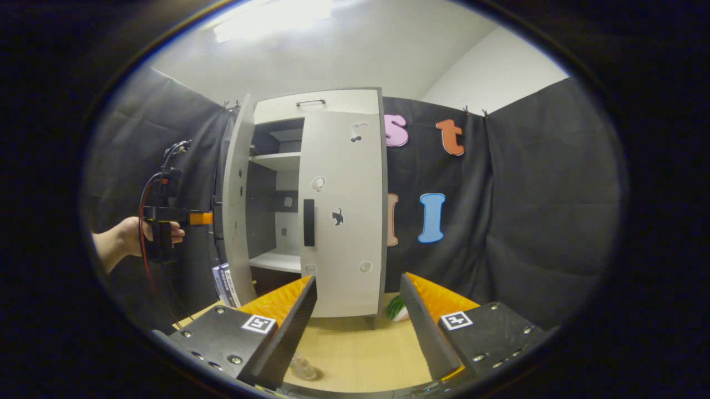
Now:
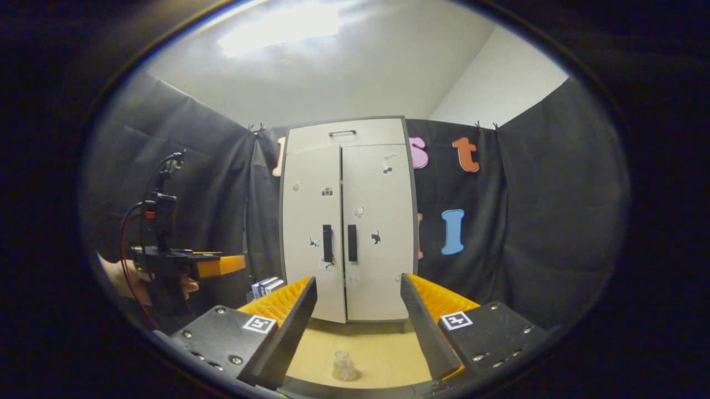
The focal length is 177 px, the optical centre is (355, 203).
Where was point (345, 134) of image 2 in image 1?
[313, 104]
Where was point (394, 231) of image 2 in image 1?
[360, 211]
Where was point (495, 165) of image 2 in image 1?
[482, 152]
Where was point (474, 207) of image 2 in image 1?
[456, 193]
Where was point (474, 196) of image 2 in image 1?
[457, 181]
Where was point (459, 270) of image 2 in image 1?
[437, 260]
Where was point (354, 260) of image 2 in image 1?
[310, 244]
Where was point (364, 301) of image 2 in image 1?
[325, 290]
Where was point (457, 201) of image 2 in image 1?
[437, 185]
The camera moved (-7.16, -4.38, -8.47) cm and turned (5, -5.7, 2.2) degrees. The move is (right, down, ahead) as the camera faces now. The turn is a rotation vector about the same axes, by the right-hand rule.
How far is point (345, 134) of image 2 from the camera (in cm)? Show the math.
Match in image 1: (313, 104)
Lens distortion: too large to triangulate
Depth ≈ 69.5 cm
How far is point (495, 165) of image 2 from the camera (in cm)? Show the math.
Match in image 1: (482, 152)
Lens distortion: too large to triangulate
Depth ≈ 94.6 cm
